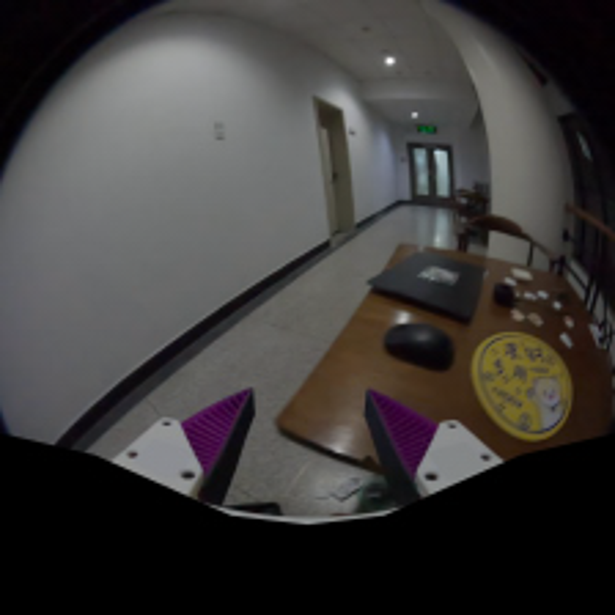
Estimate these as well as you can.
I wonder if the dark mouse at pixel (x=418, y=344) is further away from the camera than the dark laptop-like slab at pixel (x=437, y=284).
no
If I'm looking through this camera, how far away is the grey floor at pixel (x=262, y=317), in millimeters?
1925mm from the camera.
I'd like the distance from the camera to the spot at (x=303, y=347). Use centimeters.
154.1cm or so.
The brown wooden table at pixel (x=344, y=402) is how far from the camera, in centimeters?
Somewhere near 26.9cm.
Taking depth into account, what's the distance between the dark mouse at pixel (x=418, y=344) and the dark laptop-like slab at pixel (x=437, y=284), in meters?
Estimated: 0.234m.
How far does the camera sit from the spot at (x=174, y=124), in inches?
Roughly 40.2in from the viewpoint.
